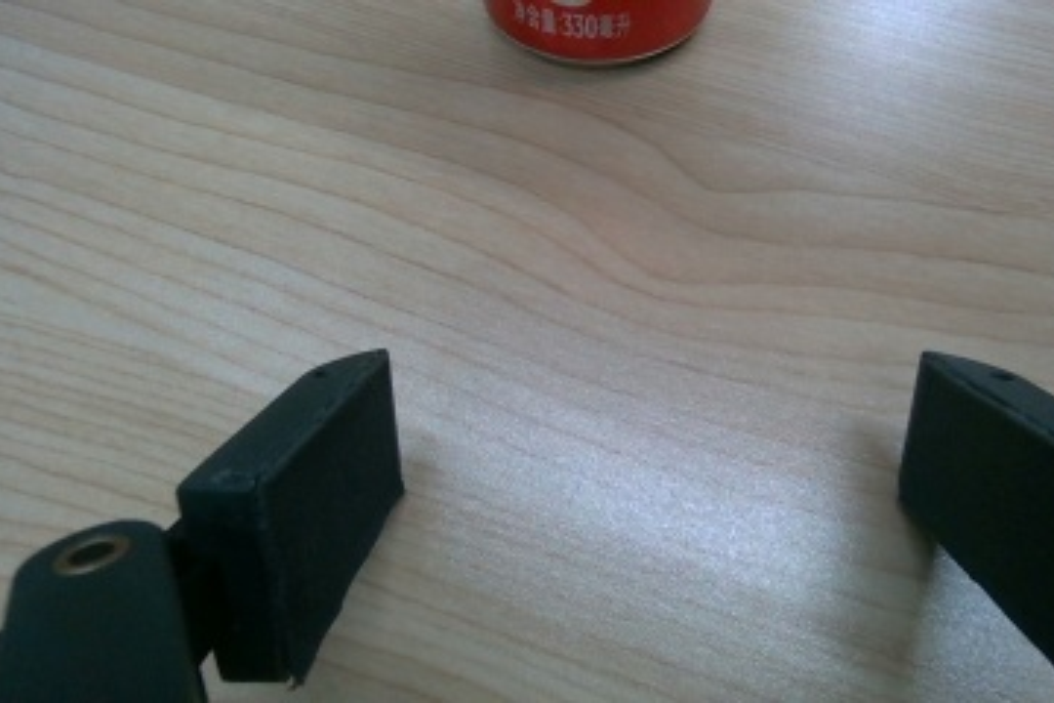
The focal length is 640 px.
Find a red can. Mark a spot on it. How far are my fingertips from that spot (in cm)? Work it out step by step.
Where the fingertips would meet: at (643, 388), depth ≈ 11.2 cm
Red can: at (578, 30), depth ≈ 13.9 cm
Ahead = object depth - fingertip depth = 13.9 - 11.2 = 2.7 cm
Right of the fingertips ≈ -1.2 cm
Down from the fingertips ≈ -7.6 cm
Straight-line distance = sqrt(ahead^2 + right^2 + down^2) = sqrt(2.7^2 + (-1.2)^2 + (-7.6)^2) = 8.2 cm
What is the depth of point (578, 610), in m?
0.093
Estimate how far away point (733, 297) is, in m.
0.119
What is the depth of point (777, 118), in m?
0.142
